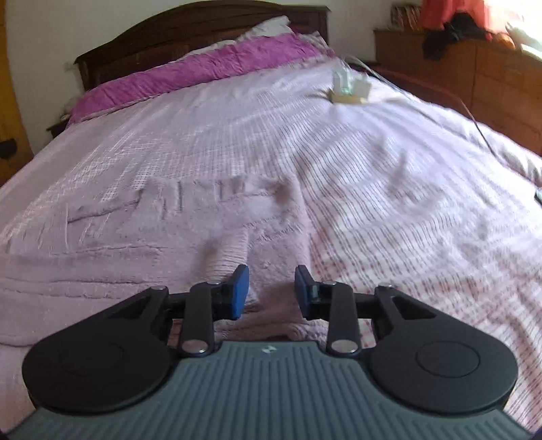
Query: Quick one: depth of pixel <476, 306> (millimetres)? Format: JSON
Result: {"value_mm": 129}
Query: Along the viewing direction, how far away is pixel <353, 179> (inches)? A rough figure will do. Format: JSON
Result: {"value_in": 11}
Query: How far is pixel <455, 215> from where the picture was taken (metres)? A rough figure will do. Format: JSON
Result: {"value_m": 0.22}
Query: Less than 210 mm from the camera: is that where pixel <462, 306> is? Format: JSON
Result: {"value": true}
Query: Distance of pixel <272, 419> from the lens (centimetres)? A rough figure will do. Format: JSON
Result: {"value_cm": 3}
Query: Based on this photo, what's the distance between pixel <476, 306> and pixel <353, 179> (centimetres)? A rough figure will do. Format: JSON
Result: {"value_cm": 20}
